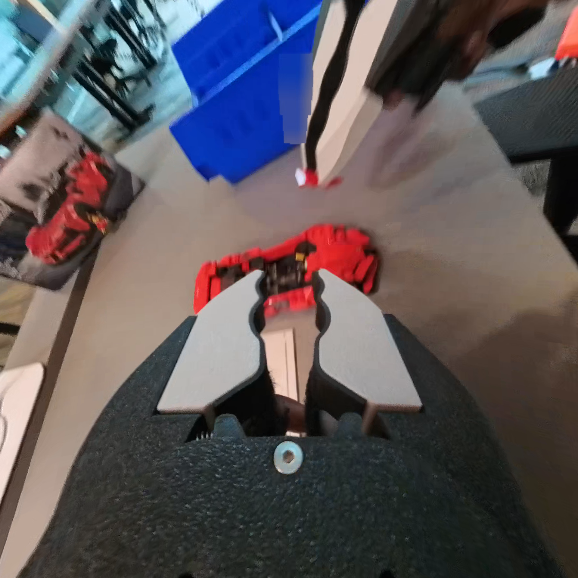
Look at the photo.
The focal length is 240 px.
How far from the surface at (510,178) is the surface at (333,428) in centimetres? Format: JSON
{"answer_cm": 23}
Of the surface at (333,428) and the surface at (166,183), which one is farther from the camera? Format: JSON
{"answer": "surface at (166,183)"}
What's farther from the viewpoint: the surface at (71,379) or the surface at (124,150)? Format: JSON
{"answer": "surface at (124,150)"}
